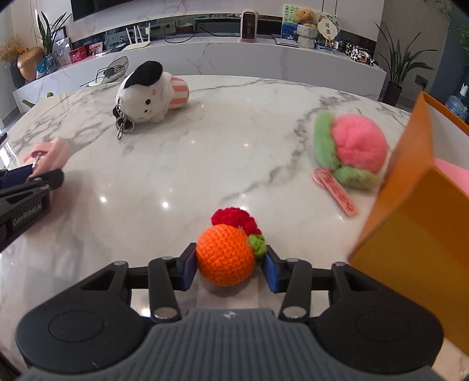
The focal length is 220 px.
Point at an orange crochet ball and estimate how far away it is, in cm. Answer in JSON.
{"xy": [223, 251], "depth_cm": 11.0}
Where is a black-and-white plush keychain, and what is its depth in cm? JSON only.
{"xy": [145, 95], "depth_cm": 24.3}
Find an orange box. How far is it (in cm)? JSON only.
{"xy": [412, 245], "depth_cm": 10.5}
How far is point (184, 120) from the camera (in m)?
0.30
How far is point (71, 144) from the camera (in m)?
0.27
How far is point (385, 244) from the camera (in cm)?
12.4
